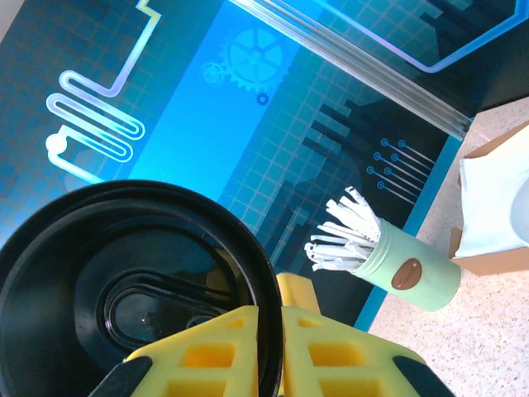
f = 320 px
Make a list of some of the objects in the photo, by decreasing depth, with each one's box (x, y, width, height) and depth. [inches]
- green cup: [351, 219, 110, 93], 19.8 in
- cardboard box: [450, 122, 79, 153], 16.7 in

